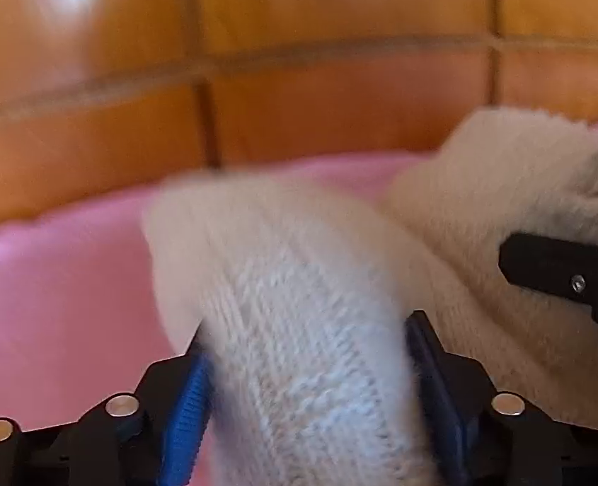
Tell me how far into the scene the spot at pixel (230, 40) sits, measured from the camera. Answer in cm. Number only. 42.3
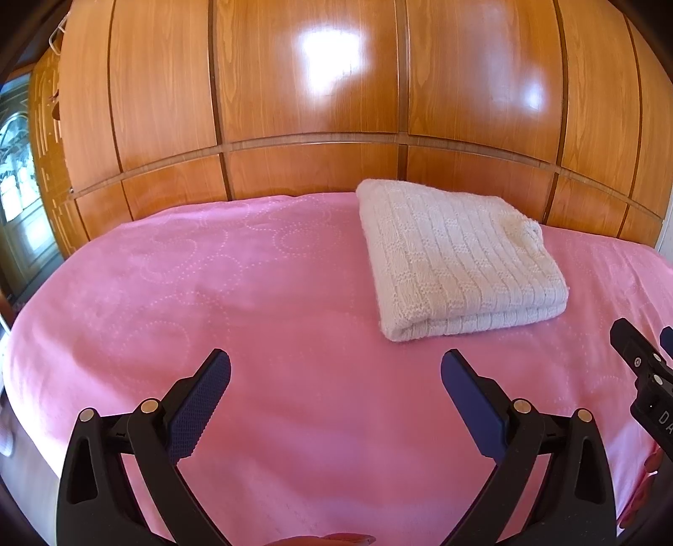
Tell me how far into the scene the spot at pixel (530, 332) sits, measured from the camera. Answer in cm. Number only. 21.0
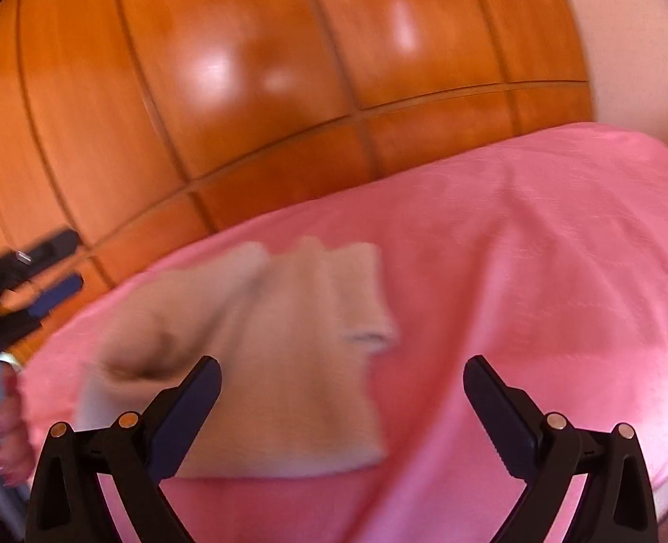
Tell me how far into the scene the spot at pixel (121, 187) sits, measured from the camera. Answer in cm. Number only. 54.6
